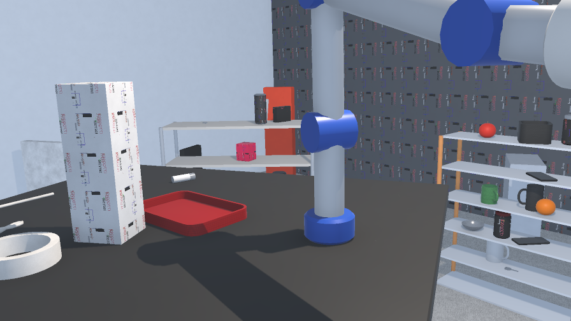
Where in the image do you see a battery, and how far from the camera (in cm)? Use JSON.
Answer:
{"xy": [183, 178], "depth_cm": 98.2}

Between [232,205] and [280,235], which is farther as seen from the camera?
[232,205]

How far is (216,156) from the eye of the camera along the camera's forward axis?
87.94 inches

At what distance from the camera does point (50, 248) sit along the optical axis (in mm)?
571

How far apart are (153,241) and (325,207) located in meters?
0.25

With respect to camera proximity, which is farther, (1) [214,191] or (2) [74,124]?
(1) [214,191]

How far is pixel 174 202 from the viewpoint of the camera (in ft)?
2.70

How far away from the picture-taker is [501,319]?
203.4 centimetres

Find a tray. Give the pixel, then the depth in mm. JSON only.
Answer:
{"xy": [192, 213], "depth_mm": 761}

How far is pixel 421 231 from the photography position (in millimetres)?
661

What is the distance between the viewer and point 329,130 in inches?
23.27

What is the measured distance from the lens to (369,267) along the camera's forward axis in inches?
21.56

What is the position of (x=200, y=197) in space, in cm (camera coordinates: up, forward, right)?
(-6.6, 81.9, -15.1)

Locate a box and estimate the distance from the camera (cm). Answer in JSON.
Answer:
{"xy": [101, 160], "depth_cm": 61.8}

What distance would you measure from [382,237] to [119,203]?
1.196 ft

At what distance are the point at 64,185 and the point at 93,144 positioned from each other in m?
0.43

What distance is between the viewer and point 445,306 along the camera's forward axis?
2157 millimetres

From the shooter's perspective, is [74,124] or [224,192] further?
[224,192]

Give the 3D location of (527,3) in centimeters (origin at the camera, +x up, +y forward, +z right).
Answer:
(12.2, 35.9, 18.8)

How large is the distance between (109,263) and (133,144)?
0.578 ft
